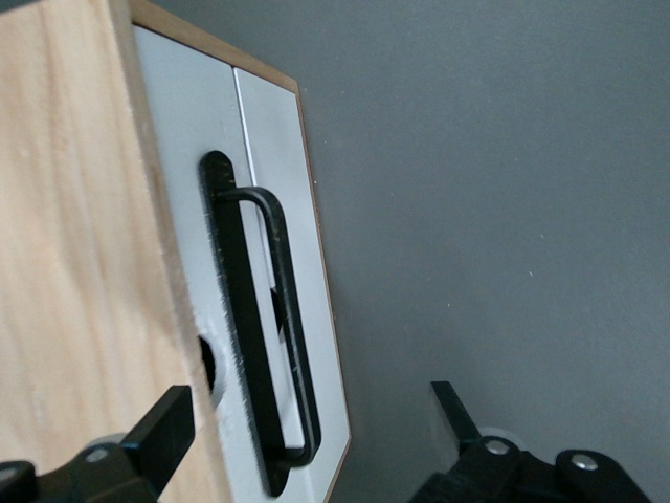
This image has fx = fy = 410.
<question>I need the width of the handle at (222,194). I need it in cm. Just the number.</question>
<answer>3.6</answer>
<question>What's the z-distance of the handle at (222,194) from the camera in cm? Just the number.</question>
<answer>21.4</answer>
